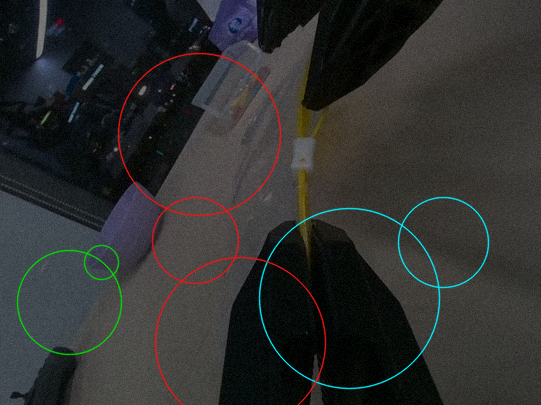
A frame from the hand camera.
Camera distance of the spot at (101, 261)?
40 cm

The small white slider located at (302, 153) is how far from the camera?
11 cm

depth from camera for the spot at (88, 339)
50 cm

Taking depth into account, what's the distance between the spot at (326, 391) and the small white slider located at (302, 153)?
7 cm

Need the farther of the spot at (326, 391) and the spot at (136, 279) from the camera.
The spot at (136, 279)

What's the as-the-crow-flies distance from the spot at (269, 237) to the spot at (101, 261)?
38 cm

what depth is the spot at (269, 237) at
8 cm

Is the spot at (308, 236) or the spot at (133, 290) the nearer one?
The spot at (308, 236)

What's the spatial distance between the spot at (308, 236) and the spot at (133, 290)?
42 cm

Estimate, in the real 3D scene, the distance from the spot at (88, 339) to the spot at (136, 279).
14 cm

